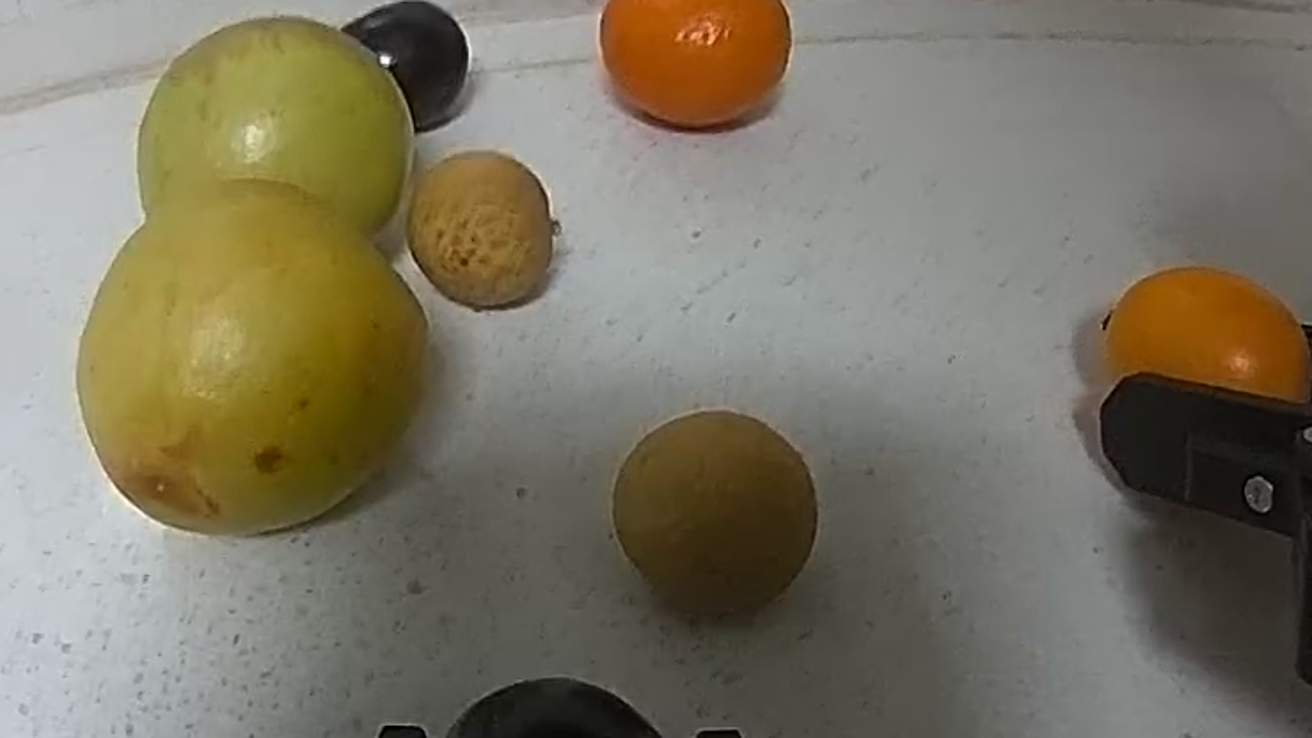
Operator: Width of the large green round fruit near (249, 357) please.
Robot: approximately 4.5 cm
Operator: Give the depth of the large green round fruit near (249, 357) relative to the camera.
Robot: approximately 12.7 cm
